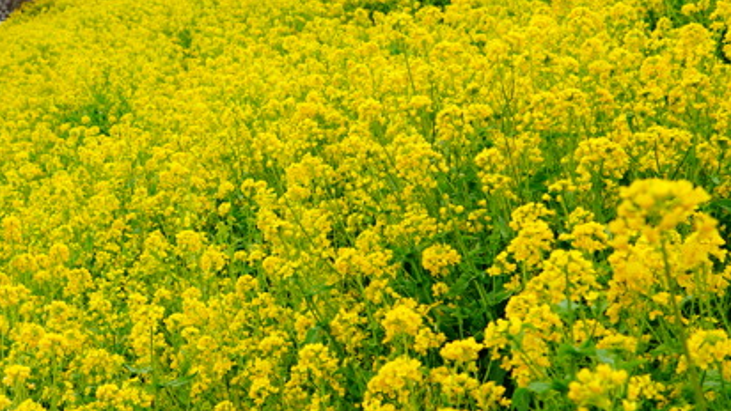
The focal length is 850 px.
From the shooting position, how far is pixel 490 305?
4383 millimetres

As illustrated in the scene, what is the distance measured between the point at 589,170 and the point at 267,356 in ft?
6.72

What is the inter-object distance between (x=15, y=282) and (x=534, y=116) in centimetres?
387

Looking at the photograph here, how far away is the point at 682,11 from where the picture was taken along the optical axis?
7840 millimetres

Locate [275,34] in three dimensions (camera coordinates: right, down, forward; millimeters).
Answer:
(-1268, -2331, 11689)

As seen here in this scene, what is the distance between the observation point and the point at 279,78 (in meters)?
8.59

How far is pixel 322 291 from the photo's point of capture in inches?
182

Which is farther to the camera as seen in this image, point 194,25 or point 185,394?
point 194,25

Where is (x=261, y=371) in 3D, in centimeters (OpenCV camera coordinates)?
(-49, 77, 394)

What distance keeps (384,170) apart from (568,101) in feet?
3.83

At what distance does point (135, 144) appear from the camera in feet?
28.3

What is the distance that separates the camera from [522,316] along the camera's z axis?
10.8 ft

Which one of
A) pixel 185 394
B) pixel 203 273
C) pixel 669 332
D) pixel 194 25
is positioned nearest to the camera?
pixel 669 332

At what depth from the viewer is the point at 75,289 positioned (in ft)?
18.3

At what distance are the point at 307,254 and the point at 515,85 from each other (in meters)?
2.00

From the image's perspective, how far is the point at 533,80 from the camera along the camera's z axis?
20.1ft

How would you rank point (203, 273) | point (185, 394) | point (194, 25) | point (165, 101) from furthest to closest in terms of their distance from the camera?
point (194, 25) → point (165, 101) → point (203, 273) → point (185, 394)

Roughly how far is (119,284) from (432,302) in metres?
2.54

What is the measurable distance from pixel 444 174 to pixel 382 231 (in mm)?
584

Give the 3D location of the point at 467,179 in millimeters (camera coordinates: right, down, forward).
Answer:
(588, -154, 5509)

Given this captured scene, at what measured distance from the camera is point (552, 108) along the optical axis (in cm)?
541

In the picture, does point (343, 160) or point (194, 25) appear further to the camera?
point (194, 25)

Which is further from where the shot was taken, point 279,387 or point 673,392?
point 279,387
